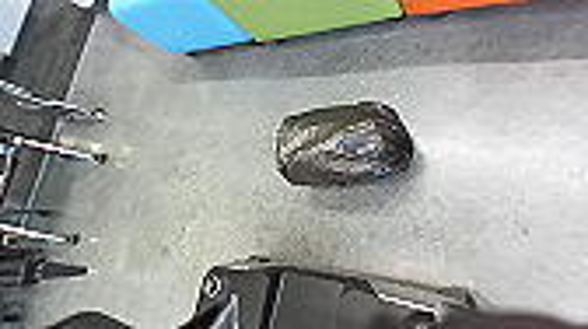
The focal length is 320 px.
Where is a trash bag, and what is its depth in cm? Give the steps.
Pixel: (348, 152)
Opposite edges: (278, 152), (407, 136)
Size in the image = sqrt((407 - 278)^2 + (152 - 136)^2) = 130 px
Physical size ≈ 33.8 cm
Distance from the camera = focal length * physical size / size in the image = 320 * 33.8 / 130 = 83.2 cm
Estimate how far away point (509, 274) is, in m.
0.738
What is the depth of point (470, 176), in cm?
83.1
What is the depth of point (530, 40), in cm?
83.0
